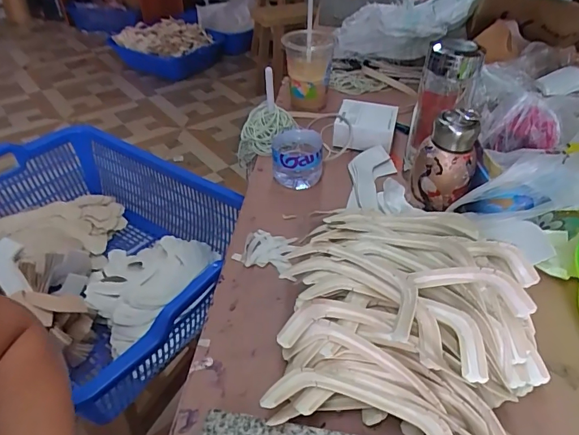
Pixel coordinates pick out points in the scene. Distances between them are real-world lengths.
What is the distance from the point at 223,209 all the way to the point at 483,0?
56.6 centimetres

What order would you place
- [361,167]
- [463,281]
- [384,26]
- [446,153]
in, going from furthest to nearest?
[384,26]
[361,167]
[446,153]
[463,281]

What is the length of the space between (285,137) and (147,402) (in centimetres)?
68.4

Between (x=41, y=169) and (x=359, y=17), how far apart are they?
70.3cm

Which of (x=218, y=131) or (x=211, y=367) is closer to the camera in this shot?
(x=211, y=367)

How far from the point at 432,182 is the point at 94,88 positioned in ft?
8.101

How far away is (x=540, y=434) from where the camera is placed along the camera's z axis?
35.6 centimetres

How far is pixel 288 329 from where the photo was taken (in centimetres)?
38.7

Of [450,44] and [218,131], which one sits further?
[218,131]

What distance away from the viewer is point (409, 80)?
0.878 meters

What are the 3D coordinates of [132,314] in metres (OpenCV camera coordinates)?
(-0.240, 0.147, 0.687)

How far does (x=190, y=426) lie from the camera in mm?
370

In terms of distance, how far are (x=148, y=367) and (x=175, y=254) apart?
200mm

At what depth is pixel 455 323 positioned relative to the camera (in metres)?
0.348

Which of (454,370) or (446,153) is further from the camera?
(446,153)

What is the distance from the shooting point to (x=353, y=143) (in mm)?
664

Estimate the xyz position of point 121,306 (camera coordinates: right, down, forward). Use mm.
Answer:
(-258, 136, 694)

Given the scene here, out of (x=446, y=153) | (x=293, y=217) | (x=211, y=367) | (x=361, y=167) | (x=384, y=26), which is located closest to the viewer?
(x=211, y=367)

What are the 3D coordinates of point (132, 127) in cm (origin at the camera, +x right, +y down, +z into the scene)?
(-80.0, -46.2, 227.5)

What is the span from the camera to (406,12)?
0.760 meters

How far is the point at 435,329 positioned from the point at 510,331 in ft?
0.264

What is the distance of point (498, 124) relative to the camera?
1.837ft

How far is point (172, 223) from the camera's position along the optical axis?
89.5 centimetres
